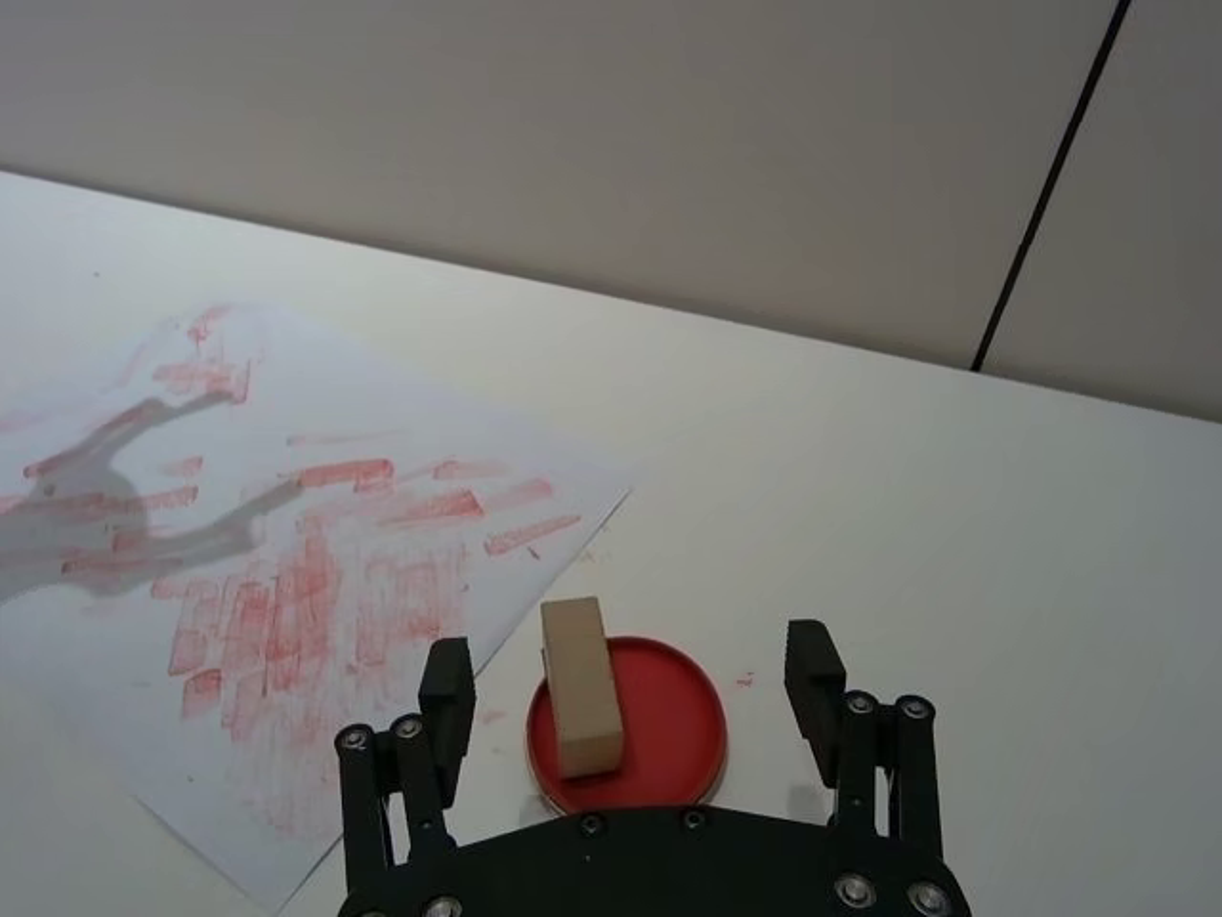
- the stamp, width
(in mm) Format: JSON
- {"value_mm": 19}
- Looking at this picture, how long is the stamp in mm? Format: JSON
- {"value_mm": 50}
